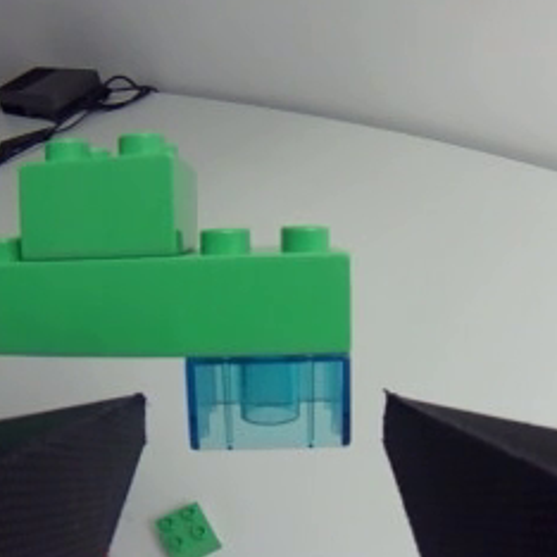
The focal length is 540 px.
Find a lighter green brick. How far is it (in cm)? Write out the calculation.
Location: (105, 196)
Edges: (104, 149), (109, 259)
Apparent span = √((109 − 104)² + (259 − 149)²) = 110 px
True span ≈ 2.0 cm
Distance from the camera = focal length × true span ÷ apparent span = 540 × 2.0 ÷ 110 = 9.8 cm
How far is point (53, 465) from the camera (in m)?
0.072
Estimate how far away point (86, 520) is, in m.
0.082
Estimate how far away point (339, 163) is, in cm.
63.9
